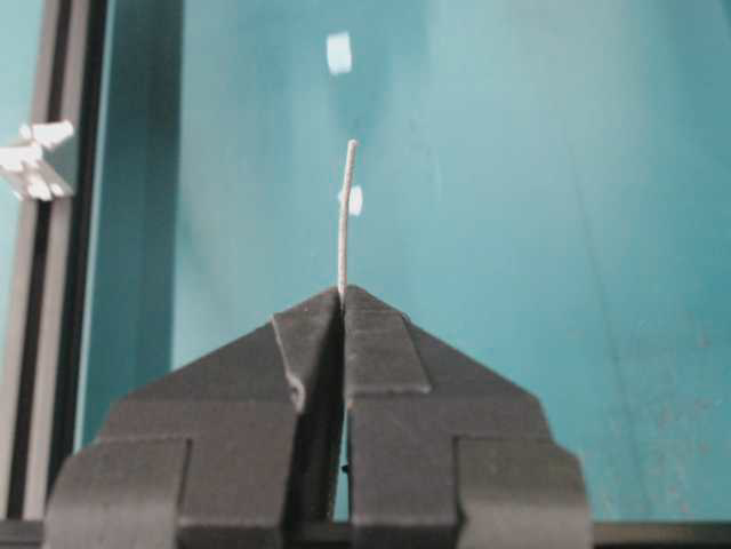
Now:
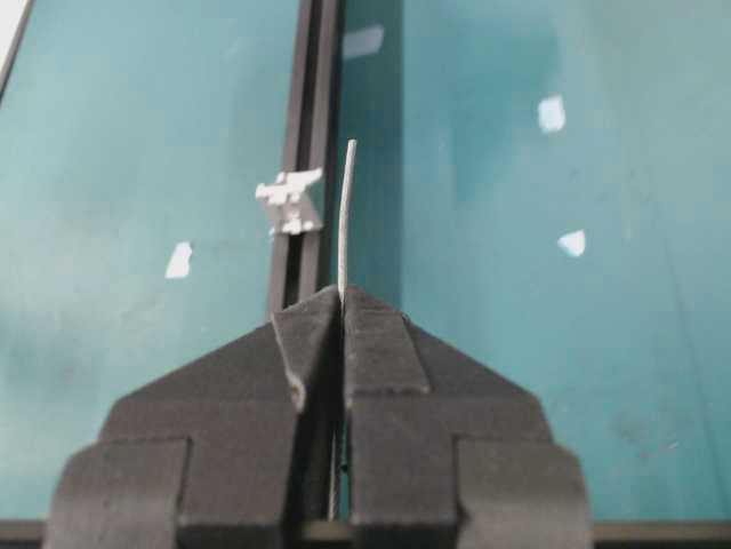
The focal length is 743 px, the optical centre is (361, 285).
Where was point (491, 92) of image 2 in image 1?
[277, 23]
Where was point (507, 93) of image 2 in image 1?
[294, 26]
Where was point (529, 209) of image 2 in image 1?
[312, 161]
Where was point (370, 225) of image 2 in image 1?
[143, 178]
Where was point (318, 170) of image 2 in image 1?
[68, 125]
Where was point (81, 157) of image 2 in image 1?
out of view
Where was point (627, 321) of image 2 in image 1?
[404, 284]
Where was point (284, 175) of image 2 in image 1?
[30, 128]
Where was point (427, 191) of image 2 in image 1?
[206, 139]
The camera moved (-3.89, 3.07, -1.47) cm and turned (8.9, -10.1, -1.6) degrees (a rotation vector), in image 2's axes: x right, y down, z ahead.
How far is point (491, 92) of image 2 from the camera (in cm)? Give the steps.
Same point in image 1: (277, 23)
Lens distortion: small
With the camera's turn undone = (277, 23) rotated by (-8.9, 10.1, 1.6) degrees = (415, 148)
Parallax in x = 415 - 491 = -76 px
Pixels from centre = 415 - 361 = 54 px
Depth = (focal length × move right - pixels from centre × move ahead) / parallax = (743 × (-3.89) - 54 × (-1.47)) / (-76) = (-2890.27 - (-79.38)) / (-76) = -2810.89 / (-76) = 37.0 cm
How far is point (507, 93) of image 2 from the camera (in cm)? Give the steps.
Same point in image 1: (294, 26)
Lens distortion: small
With the camera's turn undone = (294, 26) rotated by (-8.9, 10.1, 1.6) degrees = (431, 150)
Parallax in x = 431 - 507 = -76 px
Pixels from centre = 431 - 361 = 70 px
Depth = (focal length × move right - pixels from centre × move ahead) / parallax = (743 × (-3.89) - 70 × (-1.47)) / (-76) = (-2890.27 - (-102.9)) / (-76) = -2787.37 / (-76) = 36.7 cm
